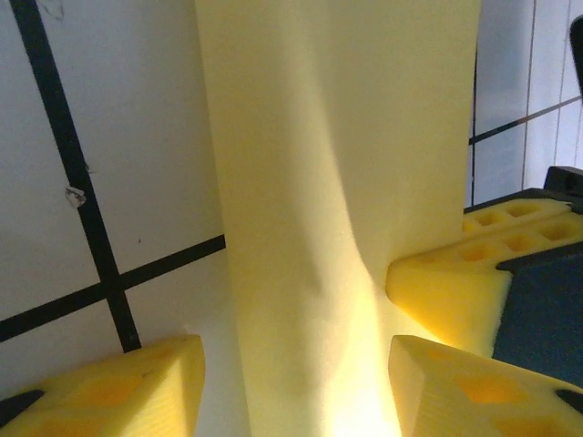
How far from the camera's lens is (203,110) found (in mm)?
88

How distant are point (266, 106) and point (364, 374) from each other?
100 mm

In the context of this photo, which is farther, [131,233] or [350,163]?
[350,163]

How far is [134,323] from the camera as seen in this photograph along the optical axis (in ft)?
0.274

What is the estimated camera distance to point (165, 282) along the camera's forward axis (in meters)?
0.088

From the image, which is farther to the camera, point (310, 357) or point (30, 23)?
point (310, 357)

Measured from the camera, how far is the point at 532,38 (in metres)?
0.252

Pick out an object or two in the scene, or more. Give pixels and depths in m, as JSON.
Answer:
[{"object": "strip", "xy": [337, 182], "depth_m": 0.105}]

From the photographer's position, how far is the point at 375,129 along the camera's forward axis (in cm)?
10.7

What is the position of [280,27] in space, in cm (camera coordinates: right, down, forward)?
(-0.2, -4.6, 8.5)

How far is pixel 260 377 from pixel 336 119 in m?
0.081

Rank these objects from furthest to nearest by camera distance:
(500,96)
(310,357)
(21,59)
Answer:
(500,96)
(310,357)
(21,59)

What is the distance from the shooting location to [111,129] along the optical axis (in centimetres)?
7.5

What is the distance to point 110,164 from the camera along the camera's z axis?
0.075 meters

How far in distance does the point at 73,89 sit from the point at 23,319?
0.045m

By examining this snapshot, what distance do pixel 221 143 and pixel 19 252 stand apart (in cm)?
4.9

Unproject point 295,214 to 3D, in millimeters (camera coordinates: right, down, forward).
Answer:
(2, -2, 101)

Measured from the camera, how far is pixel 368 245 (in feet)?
0.389
